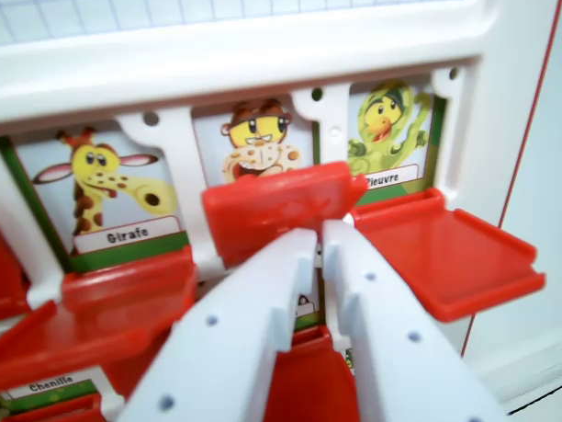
Input: How far does the camera sit from the white game board seen at 264,54? No need to be exact.
Output: About 5 centimetres.
Input: What is the distance between the surface at 99,211 and the white game board seen at 264,54, measured point to point? No need to be exact.
Output: About 5 centimetres.
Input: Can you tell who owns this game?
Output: No, I can't tell who owns the game from this photo.
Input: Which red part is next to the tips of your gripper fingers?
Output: The raised red flap in front of the middle card of the top row is next to my fingertips.
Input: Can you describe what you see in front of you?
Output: I see a white plastic game board with cartoon animal cards set in it and red flaps attached below them. My white gripper fingers are in the foreground, at one of the red flaps. Part of a sheet with a blue grid is visible along the top.
